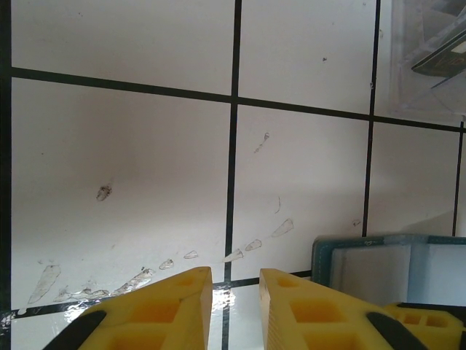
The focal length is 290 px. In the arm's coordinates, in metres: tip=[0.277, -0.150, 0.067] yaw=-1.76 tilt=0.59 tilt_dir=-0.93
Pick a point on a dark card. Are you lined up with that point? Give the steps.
Dark card: pixel (440, 62)
Spot straight below the gripper: (187, 239)
Error right in the image ≈ 0.166 m
Error up in the image ≈ 0.106 m
Image right, in the arm's axes = (cos(yaw), sin(yaw)) = (cos(-1.76), sin(-1.76)) = (-0.188, -0.982)
Image up, in the arm's axes = (-sin(yaw), cos(yaw)) = (0.982, -0.188)
Move = error right · image right + error up · image up = 0.166 · (-0.188, -0.982) + 0.106 · (0.982, -0.188) = (0.073, -0.183) m
New position = tip + move = (0.277, -0.150) + (0.073, -0.183) = (0.350, -0.333) m
Length of the move = √(0.073² + (-0.183)²) = 0.197 m
Lined up (within 0.02 m)? 0.197 ≥ 0.02, so no
